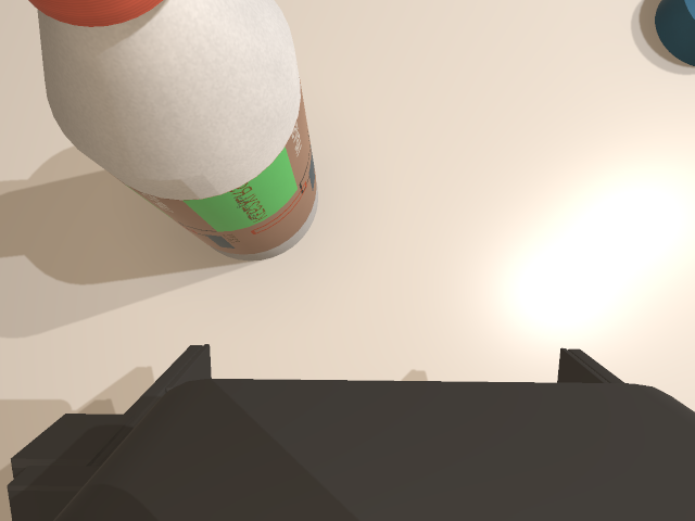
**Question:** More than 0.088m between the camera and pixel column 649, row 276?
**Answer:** yes

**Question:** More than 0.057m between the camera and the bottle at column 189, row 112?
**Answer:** yes

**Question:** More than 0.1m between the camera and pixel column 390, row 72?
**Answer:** yes

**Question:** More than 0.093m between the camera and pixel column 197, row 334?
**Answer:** yes

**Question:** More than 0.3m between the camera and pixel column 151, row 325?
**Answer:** no

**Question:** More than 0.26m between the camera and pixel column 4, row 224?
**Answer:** no

